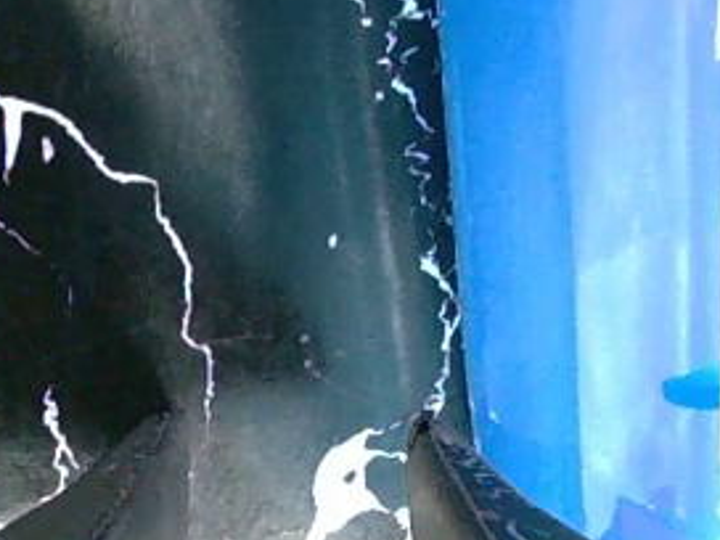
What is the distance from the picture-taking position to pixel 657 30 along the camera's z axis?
111 mm

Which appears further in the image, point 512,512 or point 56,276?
point 56,276

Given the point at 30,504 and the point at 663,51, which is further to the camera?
the point at 30,504

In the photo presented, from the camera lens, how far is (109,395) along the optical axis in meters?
0.14

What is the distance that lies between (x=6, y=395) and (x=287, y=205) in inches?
1.83

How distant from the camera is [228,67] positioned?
136 mm

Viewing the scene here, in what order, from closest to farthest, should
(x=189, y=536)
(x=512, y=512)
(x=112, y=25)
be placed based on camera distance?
1. (x=512, y=512)
2. (x=112, y=25)
3. (x=189, y=536)

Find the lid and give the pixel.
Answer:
[649,112]

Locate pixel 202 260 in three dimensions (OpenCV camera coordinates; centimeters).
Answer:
(-2.2, -0.1, 14.3)

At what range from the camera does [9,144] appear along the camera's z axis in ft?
0.41

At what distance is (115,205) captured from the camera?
134mm

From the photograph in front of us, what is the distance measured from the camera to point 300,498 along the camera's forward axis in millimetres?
166

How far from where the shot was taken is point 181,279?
0.14 meters

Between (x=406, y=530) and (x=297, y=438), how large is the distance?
32 mm

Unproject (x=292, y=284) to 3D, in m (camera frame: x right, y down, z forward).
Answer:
(-0.010, 0.002, 0.151)

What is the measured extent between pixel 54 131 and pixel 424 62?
54 millimetres

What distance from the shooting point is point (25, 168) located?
0.13 metres
